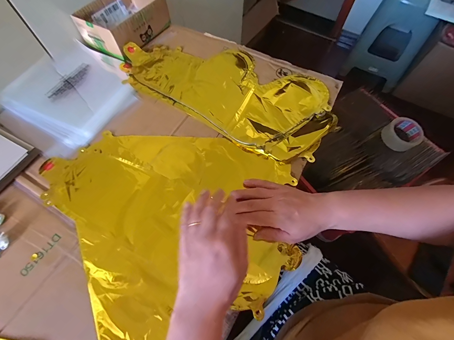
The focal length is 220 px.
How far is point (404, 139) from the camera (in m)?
0.676
